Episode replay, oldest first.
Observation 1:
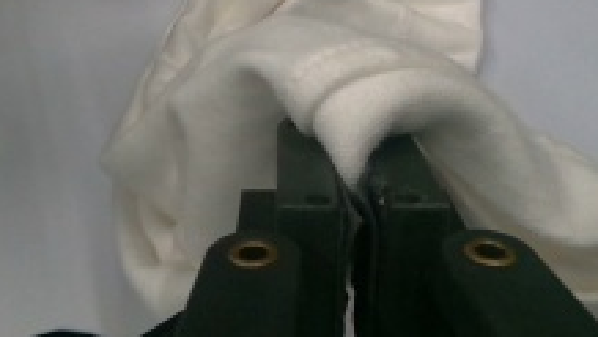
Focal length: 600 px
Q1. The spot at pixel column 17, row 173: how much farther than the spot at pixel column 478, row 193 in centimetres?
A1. About 17.2 centimeters.

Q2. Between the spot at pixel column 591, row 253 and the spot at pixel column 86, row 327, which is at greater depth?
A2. The spot at pixel column 86, row 327.

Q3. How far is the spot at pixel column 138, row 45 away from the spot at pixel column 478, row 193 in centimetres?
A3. About 24.5 centimeters.

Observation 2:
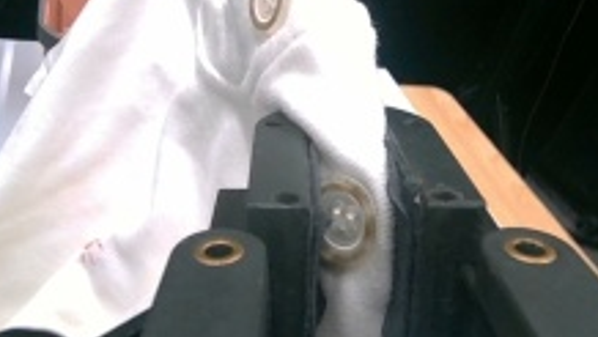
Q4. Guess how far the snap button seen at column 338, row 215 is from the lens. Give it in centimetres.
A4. About 9.2 centimeters.

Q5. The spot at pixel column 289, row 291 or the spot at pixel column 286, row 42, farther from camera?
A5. The spot at pixel column 286, row 42.

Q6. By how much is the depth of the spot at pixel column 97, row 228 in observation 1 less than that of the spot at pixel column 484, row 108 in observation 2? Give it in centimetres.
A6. 140.5 centimeters.

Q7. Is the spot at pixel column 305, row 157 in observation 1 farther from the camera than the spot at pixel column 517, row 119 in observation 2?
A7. No.

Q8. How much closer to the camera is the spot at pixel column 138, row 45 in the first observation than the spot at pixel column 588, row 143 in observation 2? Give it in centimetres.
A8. 128.7 centimeters.

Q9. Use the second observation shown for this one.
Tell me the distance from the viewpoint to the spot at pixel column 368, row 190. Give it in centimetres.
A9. About 9.0 centimeters.

